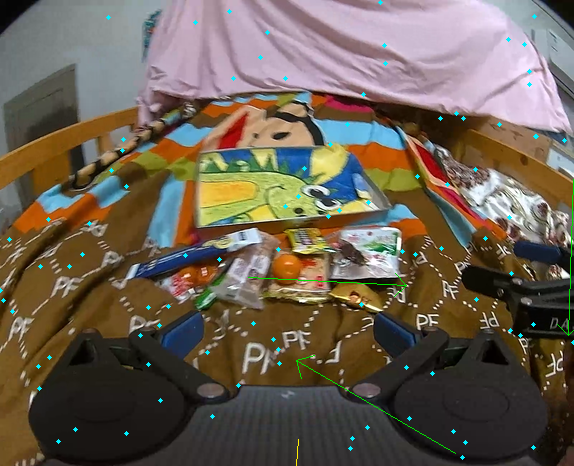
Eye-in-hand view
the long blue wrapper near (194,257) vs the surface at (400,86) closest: The long blue wrapper near (194,257).
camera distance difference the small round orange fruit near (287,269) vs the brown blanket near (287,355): 6.3 centimeters.
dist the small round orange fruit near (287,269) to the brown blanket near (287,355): 10.0 centimeters.
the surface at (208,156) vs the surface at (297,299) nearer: The surface at (297,299).
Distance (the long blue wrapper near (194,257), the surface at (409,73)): 78.3 centimeters.
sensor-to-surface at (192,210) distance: 44.4 centimeters.
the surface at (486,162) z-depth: 60.4 centimeters.
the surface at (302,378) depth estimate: 22.1 centimeters.
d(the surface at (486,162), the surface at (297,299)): 72.8 centimeters.
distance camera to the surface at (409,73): 61.5 centimeters.
